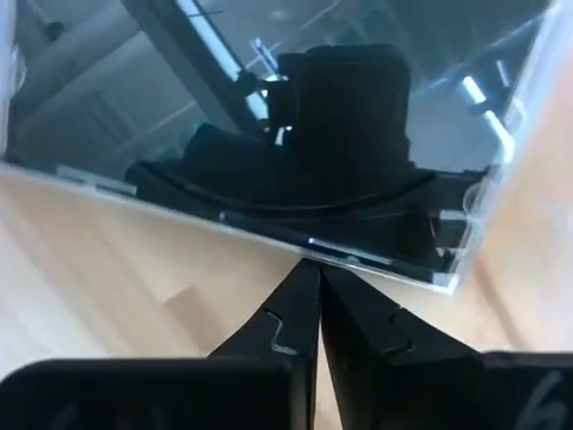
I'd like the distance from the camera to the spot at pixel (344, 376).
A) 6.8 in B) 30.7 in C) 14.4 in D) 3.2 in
D
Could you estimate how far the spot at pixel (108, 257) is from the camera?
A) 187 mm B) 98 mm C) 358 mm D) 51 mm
B
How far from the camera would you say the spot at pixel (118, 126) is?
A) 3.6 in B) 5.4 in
A
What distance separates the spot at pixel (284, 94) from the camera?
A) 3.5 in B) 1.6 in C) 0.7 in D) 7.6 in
A
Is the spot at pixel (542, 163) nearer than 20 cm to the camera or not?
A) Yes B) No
A
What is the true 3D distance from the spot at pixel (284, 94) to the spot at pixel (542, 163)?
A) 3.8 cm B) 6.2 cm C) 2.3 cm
B
